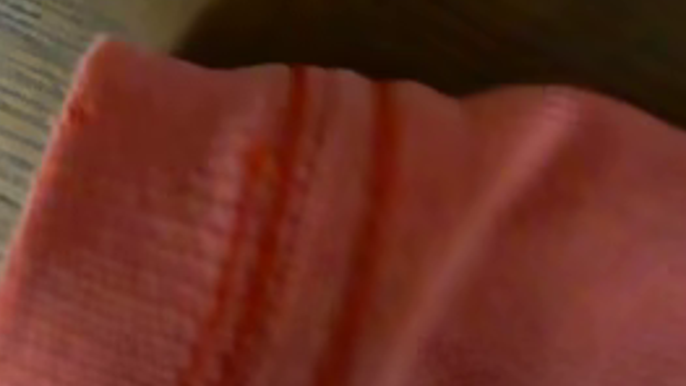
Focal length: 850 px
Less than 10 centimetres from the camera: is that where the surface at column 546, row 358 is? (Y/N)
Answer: Y
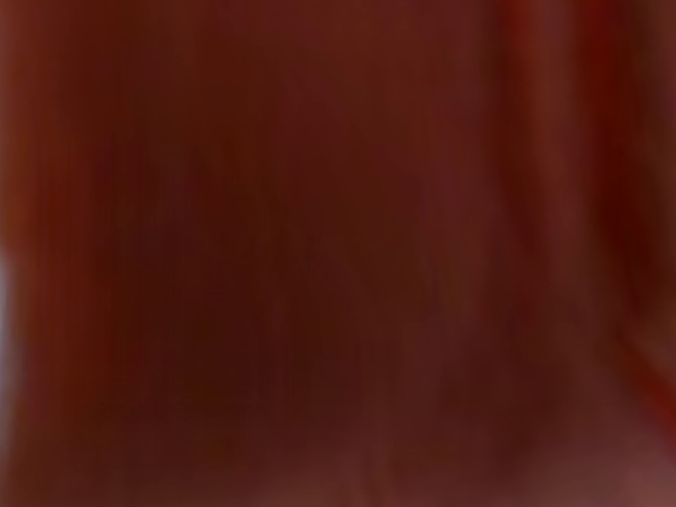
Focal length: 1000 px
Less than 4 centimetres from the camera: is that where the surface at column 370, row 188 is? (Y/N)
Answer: N
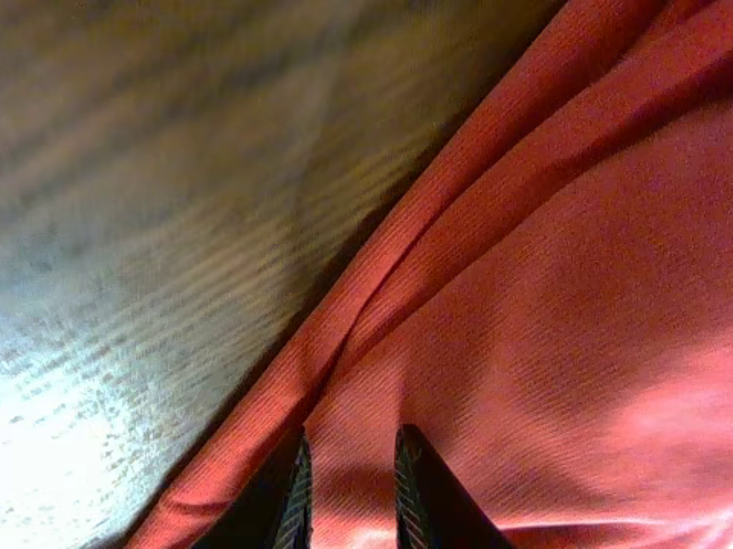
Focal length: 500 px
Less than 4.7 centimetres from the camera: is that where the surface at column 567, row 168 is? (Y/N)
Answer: N
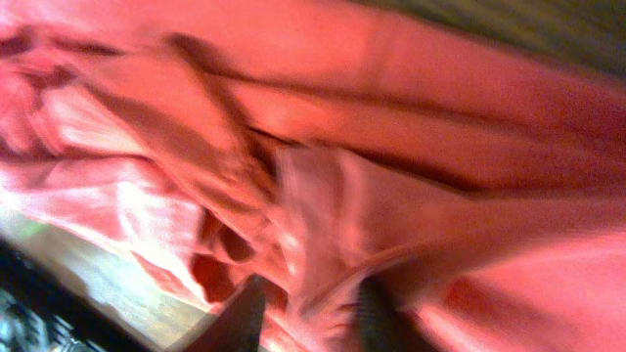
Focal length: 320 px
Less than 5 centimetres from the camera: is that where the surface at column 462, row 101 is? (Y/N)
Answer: N
